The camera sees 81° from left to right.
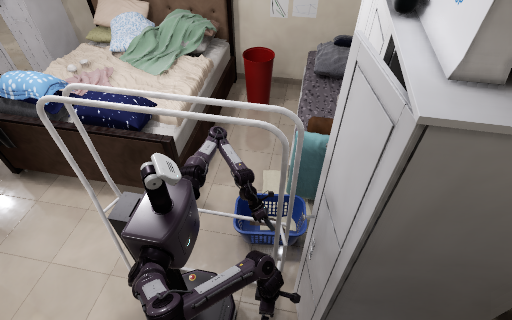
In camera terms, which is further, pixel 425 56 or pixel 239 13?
pixel 239 13

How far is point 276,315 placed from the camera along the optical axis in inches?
84.78

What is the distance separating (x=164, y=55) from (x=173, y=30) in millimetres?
332

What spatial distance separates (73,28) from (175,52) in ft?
6.66

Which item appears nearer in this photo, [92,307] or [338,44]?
[92,307]

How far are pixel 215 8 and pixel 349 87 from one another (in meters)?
3.17

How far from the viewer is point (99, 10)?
3590 millimetres

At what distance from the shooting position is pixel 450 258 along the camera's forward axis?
0.86m

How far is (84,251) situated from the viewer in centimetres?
249.3

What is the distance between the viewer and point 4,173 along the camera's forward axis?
121.48 inches

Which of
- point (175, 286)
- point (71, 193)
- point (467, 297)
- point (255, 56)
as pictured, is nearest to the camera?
point (467, 297)

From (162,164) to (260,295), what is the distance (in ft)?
1.72

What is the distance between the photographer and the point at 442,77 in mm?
626

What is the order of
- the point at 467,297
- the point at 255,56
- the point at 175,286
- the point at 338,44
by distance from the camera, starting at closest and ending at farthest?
1. the point at 467,297
2. the point at 175,286
3. the point at 338,44
4. the point at 255,56

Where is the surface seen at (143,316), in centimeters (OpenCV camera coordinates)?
(-80.0, 111.3, 214.9)

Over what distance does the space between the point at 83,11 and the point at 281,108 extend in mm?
4191

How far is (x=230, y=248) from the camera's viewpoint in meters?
2.51

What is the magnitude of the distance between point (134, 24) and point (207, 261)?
2786 millimetres

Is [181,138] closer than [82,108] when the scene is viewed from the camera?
No

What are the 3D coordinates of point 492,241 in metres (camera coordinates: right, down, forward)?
(0.602, 0.207, 0.769)

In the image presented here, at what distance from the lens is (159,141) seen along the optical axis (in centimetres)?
230.4

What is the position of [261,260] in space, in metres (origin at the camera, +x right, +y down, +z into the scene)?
(0.016, 0.288, 0.866)

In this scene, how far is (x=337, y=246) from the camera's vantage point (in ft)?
3.60
